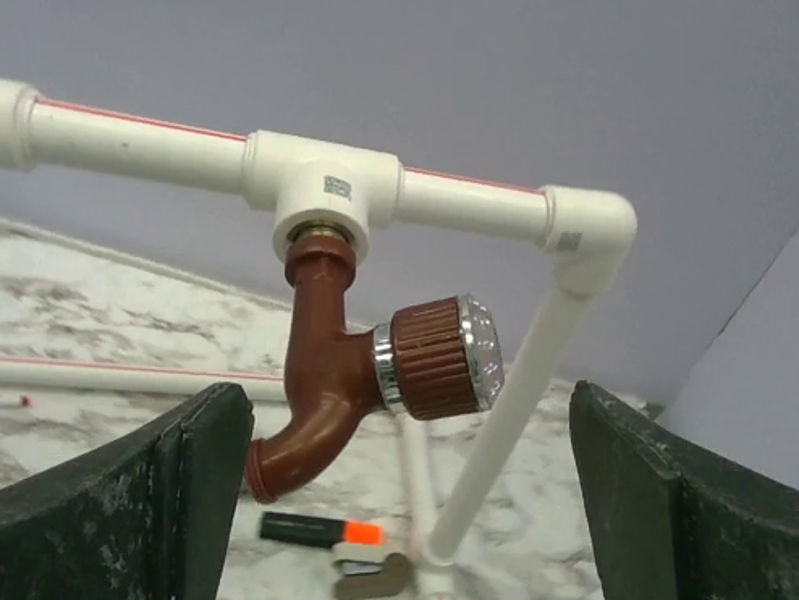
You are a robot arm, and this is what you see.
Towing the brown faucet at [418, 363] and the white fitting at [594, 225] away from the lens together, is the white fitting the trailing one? no
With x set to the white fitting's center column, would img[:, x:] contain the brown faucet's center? no
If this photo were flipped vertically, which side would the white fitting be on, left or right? right
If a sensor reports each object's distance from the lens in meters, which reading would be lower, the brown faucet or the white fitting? the brown faucet
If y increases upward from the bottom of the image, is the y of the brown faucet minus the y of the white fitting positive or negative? negative
